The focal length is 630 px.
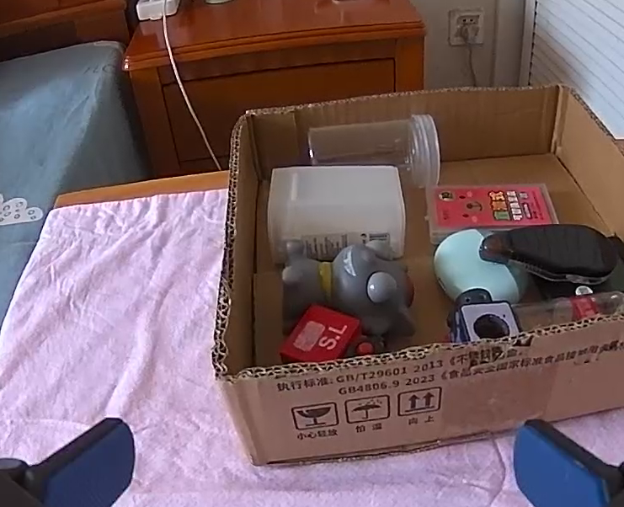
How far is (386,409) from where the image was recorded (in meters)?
0.280

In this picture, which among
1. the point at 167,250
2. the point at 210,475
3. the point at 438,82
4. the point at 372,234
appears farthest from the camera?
the point at 438,82

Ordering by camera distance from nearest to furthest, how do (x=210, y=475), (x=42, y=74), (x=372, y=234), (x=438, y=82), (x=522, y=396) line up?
(x=522, y=396), (x=210, y=475), (x=372, y=234), (x=42, y=74), (x=438, y=82)

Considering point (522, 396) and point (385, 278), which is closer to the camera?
point (522, 396)

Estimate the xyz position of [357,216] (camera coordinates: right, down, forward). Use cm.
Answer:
(2.7, -2.2, 37.5)

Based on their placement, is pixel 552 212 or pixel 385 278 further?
pixel 552 212

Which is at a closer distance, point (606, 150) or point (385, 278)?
point (385, 278)

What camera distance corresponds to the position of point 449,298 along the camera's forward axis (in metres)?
0.363

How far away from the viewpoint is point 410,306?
0.361 meters

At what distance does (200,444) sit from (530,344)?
7.06 inches

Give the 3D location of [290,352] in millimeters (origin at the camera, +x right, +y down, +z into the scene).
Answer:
(-11, 49, 312)

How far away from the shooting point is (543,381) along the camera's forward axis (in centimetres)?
27.8

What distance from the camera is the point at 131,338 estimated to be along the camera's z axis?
1.266ft

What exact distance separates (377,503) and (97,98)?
770 mm

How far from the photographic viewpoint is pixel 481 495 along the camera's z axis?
11.11 inches

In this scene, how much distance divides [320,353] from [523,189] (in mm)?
209

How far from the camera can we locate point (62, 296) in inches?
16.50

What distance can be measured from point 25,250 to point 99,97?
1.162 ft

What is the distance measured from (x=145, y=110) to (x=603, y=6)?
0.802 m

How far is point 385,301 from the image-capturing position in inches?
12.84

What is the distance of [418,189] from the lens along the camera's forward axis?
45.3 centimetres

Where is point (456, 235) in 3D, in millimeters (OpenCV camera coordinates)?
(87, -11, 370)

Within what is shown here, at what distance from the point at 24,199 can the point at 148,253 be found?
333 millimetres
